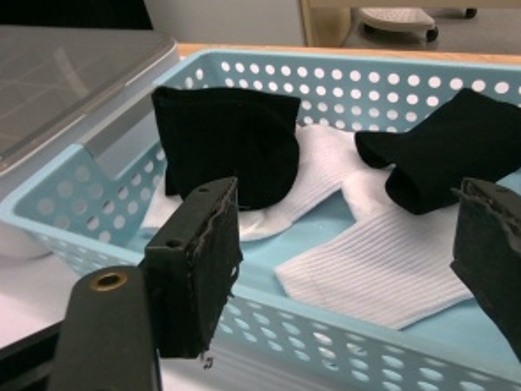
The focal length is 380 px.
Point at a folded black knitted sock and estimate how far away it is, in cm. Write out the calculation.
Pixel: (229, 148)
Edges: (163, 146), (296, 150)
Span in pixels = √((296 − 163)² + (150 − 146)²) = 133 px
Actual span ≈ 9.5 cm
Distance = focal length × actual span / span in pixels = 380 × 9.5 / 133 = 27.1 cm
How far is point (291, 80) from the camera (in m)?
0.32
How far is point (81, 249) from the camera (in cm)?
19.6
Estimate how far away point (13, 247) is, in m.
0.27
